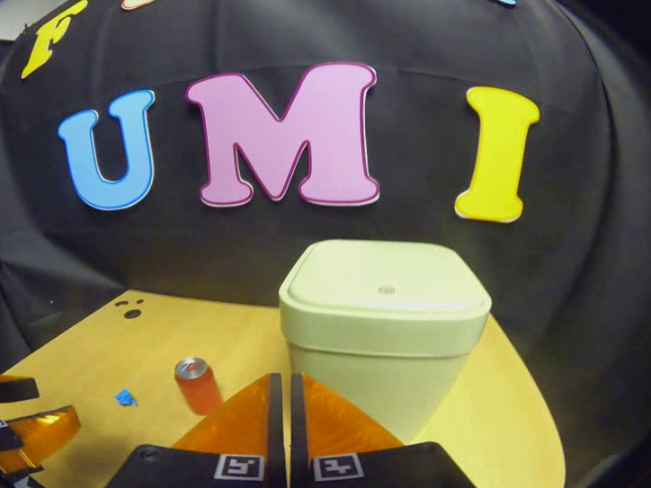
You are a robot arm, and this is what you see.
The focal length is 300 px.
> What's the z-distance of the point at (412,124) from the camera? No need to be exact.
449 millimetres
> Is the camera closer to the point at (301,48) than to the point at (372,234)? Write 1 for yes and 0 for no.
1
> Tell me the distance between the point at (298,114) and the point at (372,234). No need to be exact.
288 millimetres
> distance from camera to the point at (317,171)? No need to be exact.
509 millimetres
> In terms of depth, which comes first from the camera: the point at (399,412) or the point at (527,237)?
The point at (399,412)
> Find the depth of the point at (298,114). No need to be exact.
460 millimetres
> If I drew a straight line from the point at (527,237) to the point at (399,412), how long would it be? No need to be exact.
489 millimetres
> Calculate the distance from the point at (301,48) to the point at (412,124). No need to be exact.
246 millimetres
